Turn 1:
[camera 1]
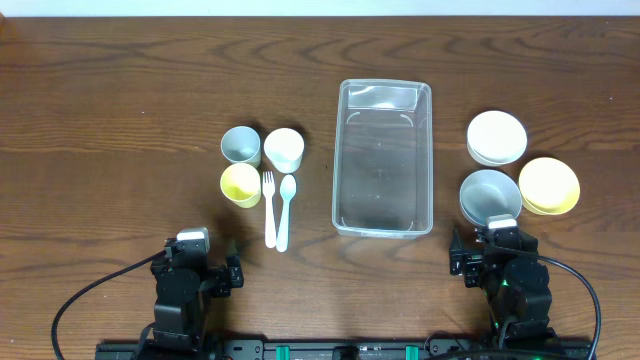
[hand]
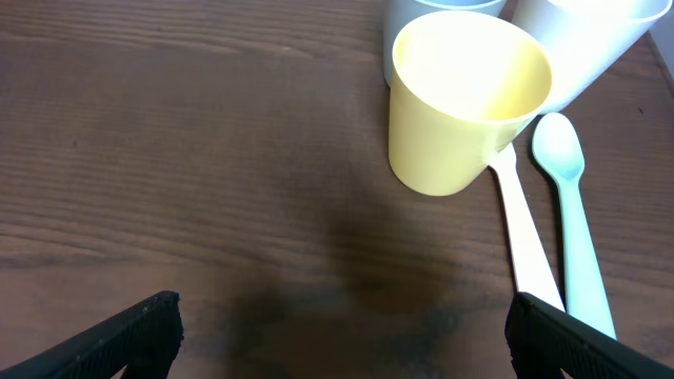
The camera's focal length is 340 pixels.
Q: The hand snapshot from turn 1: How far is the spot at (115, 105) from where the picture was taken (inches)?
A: 9.9
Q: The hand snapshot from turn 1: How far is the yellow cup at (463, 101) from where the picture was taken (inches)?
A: 8.4
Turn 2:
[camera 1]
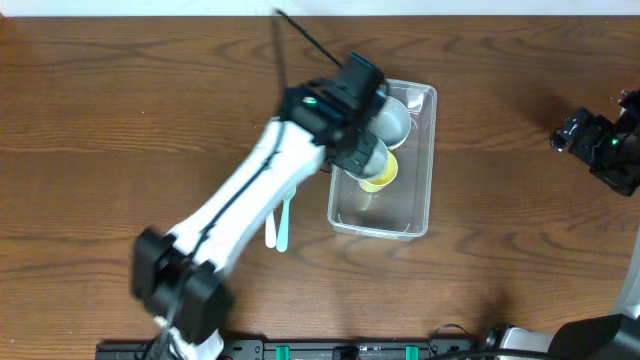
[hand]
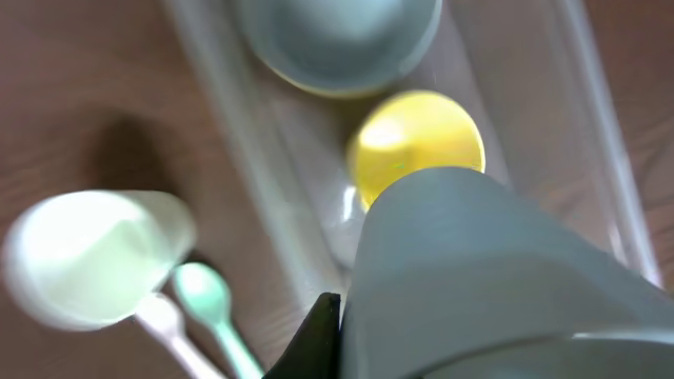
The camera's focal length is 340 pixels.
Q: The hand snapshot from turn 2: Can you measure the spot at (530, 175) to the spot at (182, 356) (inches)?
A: 12.5
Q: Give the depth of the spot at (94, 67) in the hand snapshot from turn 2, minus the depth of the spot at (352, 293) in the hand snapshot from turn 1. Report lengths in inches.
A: 2.1
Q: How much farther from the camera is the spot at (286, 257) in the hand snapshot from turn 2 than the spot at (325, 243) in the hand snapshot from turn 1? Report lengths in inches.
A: 2.7
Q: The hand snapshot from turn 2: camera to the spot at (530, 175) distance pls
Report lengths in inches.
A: 11.0
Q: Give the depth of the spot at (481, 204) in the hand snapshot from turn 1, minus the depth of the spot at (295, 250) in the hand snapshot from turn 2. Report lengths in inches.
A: -2.1
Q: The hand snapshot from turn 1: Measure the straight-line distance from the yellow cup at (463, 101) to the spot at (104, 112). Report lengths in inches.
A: 9.9
